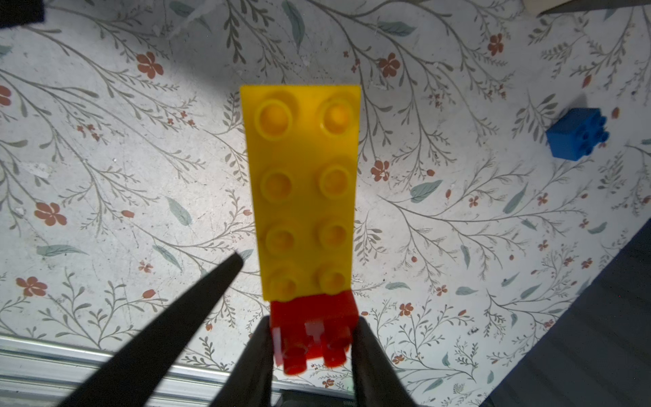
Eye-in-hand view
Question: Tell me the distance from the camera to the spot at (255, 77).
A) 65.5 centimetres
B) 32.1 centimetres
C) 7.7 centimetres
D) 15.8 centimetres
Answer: D) 15.8 centimetres

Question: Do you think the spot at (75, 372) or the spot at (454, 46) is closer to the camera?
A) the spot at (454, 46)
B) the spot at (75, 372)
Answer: A) the spot at (454, 46)

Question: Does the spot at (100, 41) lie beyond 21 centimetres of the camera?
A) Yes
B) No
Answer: B) No

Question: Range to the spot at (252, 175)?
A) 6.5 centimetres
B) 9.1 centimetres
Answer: A) 6.5 centimetres

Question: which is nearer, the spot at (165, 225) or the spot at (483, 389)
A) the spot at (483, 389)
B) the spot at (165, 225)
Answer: B) the spot at (165, 225)

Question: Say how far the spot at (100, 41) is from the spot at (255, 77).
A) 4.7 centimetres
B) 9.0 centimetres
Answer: B) 9.0 centimetres

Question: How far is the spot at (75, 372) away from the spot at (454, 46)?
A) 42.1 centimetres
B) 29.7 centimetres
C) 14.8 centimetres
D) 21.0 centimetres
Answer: A) 42.1 centimetres

